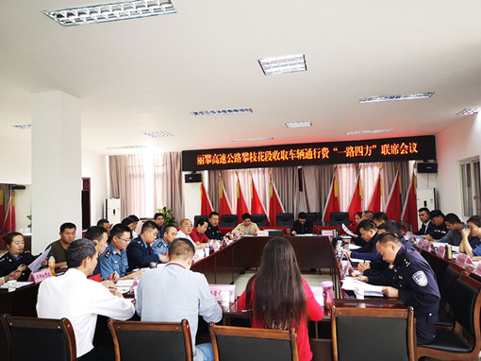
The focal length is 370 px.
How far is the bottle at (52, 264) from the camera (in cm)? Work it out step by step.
Opposite edges: (51, 255), (52, 275)
Actual size: about 20.2 cm
Apparent size = sqrt((52 - 51)^2 + (275 - 255)^2) = 20 px
Distance from the camera = focal length * actual size / apparent size = 370 * 20.2 / 20 = 373.7 cm
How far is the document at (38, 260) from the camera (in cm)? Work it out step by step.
Opposite edges: (28, 268), (51, 247)
Actual size: about 29.5 cm
Apparent size = sqrt((51 - 28)^2 + (268 - 247)^2) = 31 px
Distance from the camera = focal length * actual size / apparent size = 370 * 29.5 / 31 = 352.1 cm
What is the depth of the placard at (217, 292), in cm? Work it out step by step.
Opposite edges: (211, 292), (236, 292)
Actual size: about 19.8 cm
Apparent size = 236 - 211 = 25 px
Distance from the camera = focal length * actual size / apparent size = 370 * 19.8 / 25 = 293.0 cm
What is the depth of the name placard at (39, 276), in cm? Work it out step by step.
Opposite edges: (28, 280), (51, 272)
Actual size: about 23.2 cm
Apparent size = sqrt((51 - 28)^2 + (280 - 272)^2) = 24 px
Distance from the camera = focal length * actual size / apparent size = 370 * 23.2 / 24 = 357.7 cm
